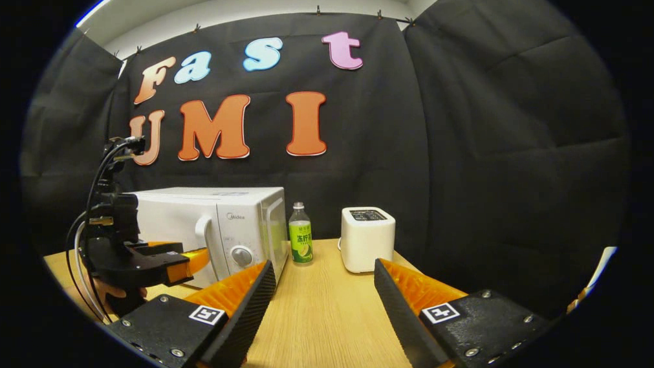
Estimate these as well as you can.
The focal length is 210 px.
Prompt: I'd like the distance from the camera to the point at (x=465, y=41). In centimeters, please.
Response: 51.7

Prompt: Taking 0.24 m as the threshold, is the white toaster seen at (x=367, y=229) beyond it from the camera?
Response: Yep

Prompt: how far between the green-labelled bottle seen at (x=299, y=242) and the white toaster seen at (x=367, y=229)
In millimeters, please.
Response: 206

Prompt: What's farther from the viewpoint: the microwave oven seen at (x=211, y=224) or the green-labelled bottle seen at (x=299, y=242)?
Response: green-labelled bottle

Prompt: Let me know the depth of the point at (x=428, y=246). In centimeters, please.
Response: 79.7

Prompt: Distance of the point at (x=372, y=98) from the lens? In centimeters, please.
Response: 79.1

